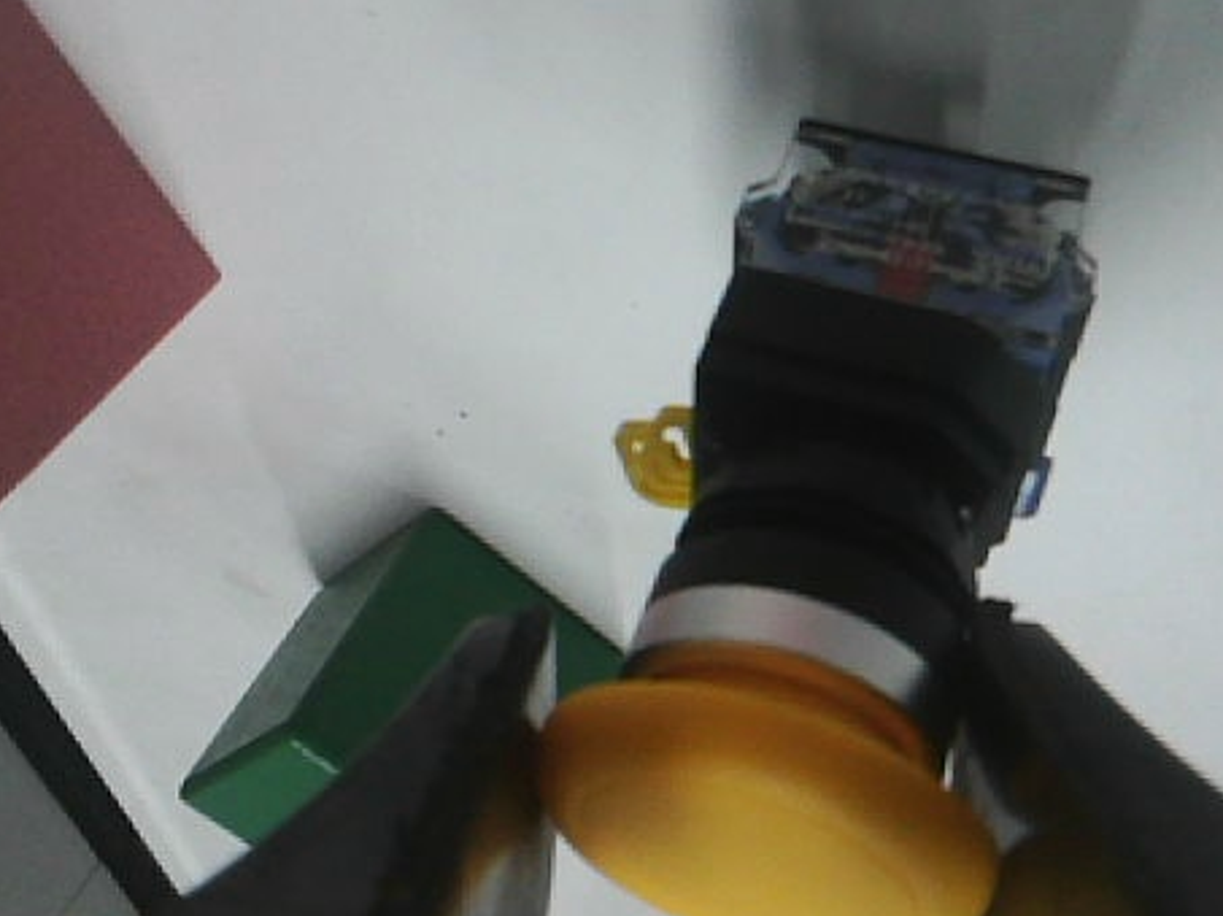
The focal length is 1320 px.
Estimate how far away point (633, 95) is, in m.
0.165
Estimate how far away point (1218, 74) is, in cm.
13.9
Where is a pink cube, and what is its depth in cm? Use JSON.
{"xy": [44, 263], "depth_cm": 18.7}
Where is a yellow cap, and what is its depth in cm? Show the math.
Pixel: (765, 803)
Opposite edges: (546, 724), (994, 873)
Size in the image = sqrt((994 - 546)**2 + (873 - 724)**2) = 472 px
Real size ~ 3.6 cm
Depth = focal length * real size / size in the image = 1320 * 3.6 / 472 = 10.1 cm
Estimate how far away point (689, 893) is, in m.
0.108
